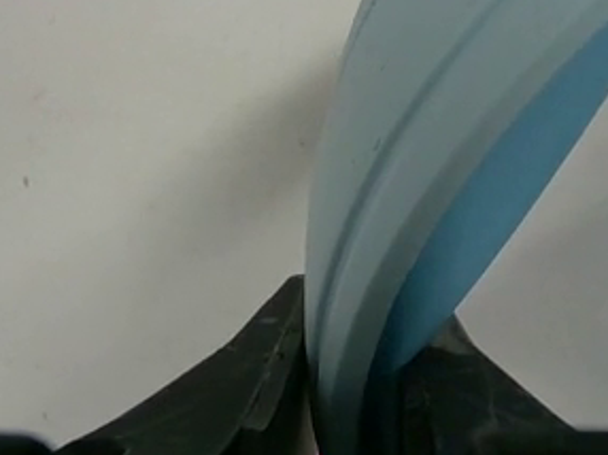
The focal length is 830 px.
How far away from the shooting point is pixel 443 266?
9.3 centimetres

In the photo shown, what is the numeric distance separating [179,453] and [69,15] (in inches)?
13.82

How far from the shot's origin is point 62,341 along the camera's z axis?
0.43 meters

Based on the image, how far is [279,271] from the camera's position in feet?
1.30

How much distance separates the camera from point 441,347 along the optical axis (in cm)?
10.5

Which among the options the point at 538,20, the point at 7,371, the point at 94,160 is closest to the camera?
the point at 538,20

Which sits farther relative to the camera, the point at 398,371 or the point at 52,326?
the point at 52,326

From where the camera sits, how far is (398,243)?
90mm

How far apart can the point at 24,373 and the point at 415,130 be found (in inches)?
15.29

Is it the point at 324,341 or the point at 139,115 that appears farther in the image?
the point at 139,115

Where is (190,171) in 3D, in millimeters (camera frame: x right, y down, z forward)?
(-53, -27, 394)

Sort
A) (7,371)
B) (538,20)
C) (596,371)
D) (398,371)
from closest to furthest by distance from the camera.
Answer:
1. (538,20)
2. (398,371)
3. (596,371)
4. (7,371)

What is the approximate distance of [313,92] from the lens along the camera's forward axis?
0.38 m

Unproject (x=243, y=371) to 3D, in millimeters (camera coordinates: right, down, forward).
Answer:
(-7, 17, 99)

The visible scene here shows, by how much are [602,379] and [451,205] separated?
0.32 metres

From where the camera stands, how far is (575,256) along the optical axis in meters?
0.36

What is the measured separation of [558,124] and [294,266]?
0.32 meters

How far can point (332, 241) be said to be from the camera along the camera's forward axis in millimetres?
99

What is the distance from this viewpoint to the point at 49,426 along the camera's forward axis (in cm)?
43.8

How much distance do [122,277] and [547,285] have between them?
203 millimetres

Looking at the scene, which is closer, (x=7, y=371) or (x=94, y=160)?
(x=94, y=160)

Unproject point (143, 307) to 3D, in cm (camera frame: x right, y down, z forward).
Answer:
(-7.8, 3.8, 41.3)

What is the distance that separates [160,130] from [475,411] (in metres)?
0.33
